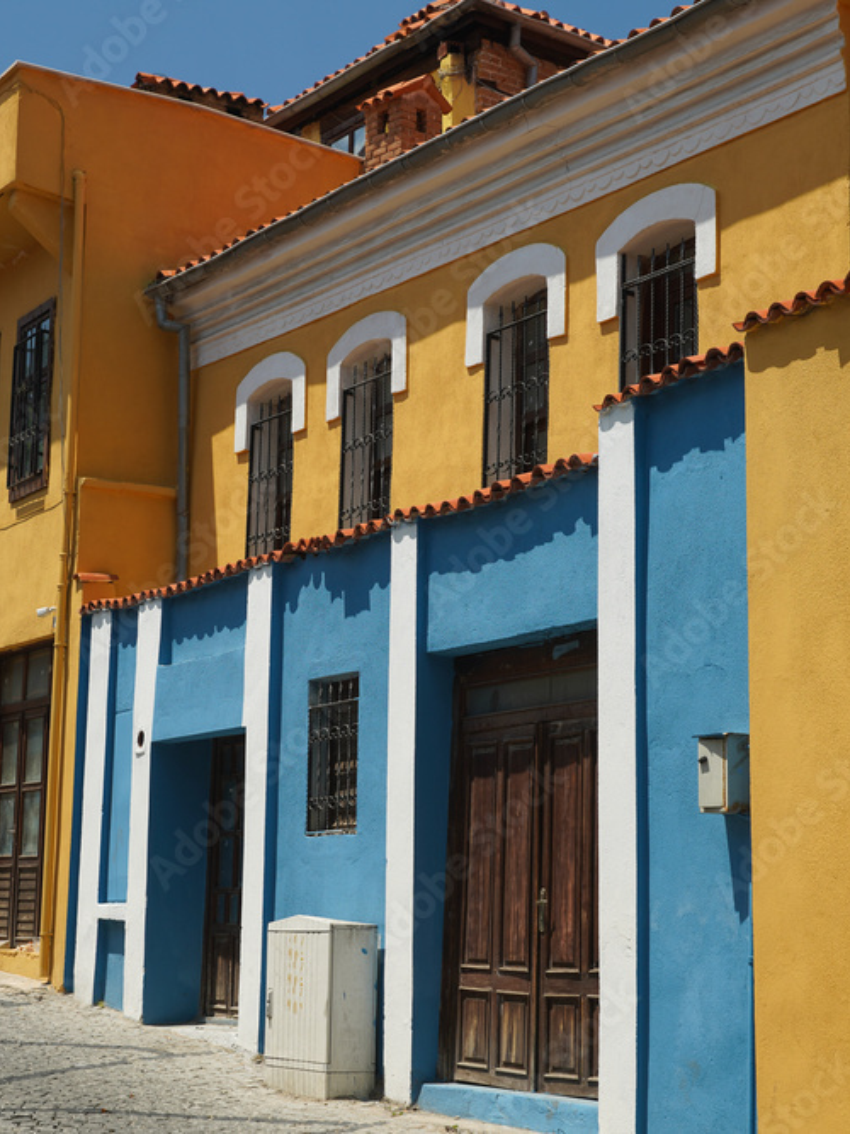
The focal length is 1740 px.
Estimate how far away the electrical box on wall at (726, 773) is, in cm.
772.3
